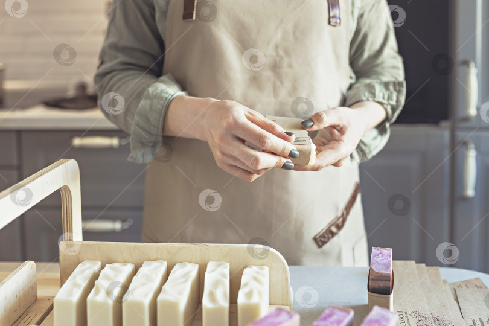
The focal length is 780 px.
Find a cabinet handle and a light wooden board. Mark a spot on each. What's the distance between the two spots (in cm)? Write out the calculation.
Cabinet handle: pixel (471, 89), depth ~ 210.5 cm
Light wooden board: pixel (180, 255), depth ~ 113.0 cm
Gap across the image ~ 77.8 cm
Depth gap = 210.5 - 113.0 = 97.5 cm
Straight-line distance = sqrt(gap across the image**2 + depth gap**2) = sqrt(77.8**2 + 97.5**2) = 124.7 cm
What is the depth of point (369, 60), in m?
1.518
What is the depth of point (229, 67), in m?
1.402
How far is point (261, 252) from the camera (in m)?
1.114
